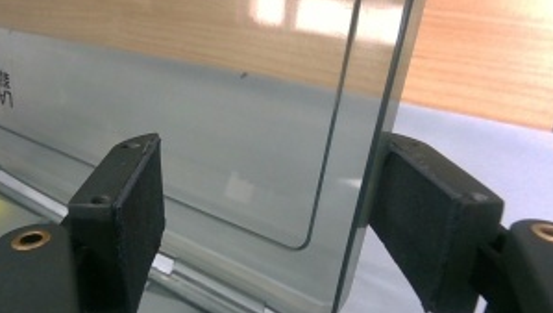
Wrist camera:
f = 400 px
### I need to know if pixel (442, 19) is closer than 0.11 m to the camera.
No

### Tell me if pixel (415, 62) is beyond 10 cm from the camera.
Yes

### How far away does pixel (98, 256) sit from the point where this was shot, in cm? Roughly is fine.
Roughly 7 cm.

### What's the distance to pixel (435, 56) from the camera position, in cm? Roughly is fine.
I'd say 20 cm.

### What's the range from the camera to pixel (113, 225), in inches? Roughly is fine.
Close to 3 in.

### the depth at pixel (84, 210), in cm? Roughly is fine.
Depth: 7 cm.

